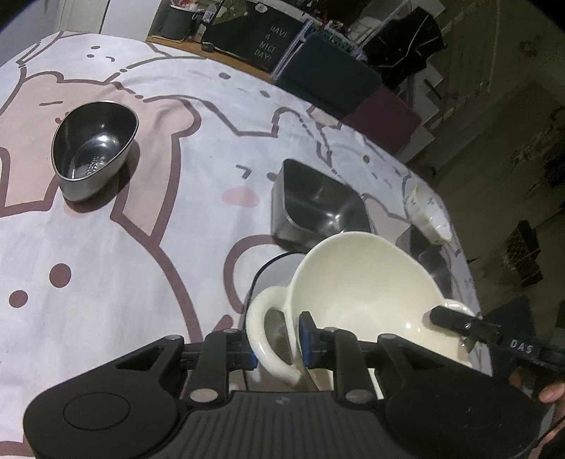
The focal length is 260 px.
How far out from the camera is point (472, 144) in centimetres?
233.0

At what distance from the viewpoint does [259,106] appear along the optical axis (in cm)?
41.8

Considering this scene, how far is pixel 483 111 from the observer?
1913 millimetres

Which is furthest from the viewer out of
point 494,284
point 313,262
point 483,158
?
point 483,158

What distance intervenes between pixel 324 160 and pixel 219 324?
34.3cm

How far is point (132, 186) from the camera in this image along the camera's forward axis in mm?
229

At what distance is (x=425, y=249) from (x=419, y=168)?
2872mm

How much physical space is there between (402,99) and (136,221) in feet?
7.670

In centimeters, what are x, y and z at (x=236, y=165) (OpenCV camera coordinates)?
(-5.8, -11.7, 32.0)

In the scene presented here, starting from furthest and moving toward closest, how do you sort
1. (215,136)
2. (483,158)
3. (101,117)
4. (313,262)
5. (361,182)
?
(483,158), (361,182), (215,136), (101,117), (313,262)

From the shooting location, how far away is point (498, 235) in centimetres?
194.7

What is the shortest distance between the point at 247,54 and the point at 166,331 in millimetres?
2116

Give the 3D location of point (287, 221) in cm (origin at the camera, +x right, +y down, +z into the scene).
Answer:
(0.5, -3.6, 26.2)

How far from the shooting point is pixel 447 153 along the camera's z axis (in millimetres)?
2598

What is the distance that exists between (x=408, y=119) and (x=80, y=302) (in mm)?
2345

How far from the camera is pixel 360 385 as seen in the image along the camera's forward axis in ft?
0.209

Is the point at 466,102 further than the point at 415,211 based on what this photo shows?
Yes

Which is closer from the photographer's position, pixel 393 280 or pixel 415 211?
pixel 393 280

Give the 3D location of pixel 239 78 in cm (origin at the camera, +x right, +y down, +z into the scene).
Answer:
(-8.4, -35.8, 43.7)

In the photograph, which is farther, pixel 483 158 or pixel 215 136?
pixel 483 158

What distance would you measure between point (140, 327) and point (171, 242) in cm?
8.4

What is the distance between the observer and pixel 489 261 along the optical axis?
2.008m

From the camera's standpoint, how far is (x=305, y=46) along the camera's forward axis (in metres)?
0.835
